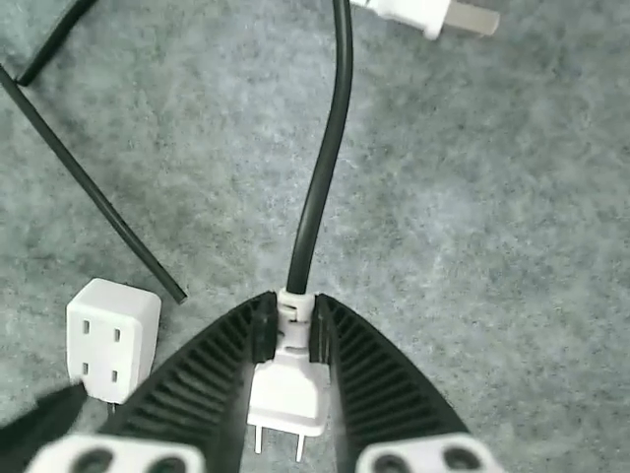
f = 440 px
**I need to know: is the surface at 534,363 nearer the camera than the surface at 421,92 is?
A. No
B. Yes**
A

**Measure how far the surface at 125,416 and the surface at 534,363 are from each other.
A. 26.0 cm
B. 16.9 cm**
B

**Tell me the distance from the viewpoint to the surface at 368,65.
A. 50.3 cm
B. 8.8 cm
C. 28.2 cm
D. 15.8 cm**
D

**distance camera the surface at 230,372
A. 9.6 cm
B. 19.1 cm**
A

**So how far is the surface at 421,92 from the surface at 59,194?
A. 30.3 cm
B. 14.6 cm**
B

